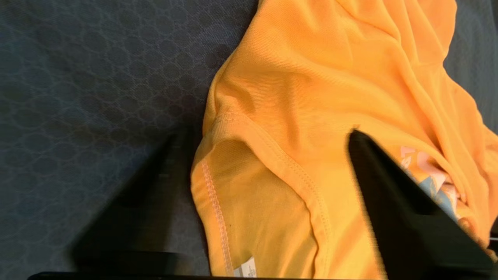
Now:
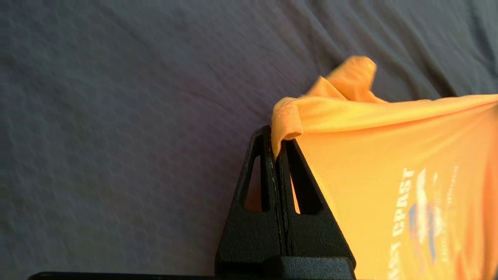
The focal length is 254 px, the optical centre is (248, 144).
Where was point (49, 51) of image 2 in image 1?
out of view
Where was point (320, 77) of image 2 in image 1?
out of view
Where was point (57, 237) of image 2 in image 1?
out of view
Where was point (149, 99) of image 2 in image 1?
out of view
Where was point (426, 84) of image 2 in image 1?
out of view
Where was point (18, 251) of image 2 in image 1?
out of view
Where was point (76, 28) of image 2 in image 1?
out of view
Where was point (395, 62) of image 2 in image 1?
out of view
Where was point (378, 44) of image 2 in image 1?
out of view
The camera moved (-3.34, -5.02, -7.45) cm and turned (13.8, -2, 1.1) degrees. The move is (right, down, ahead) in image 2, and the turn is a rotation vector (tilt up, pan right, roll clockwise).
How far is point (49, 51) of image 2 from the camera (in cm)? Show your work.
In image 1: out of view, so can't triangulate
Estimated depth ≈ 11.9 cm
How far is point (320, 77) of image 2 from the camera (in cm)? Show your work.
In image 1: out of view, so can't triangulate
Estimated depth ≈ 20.8 cm
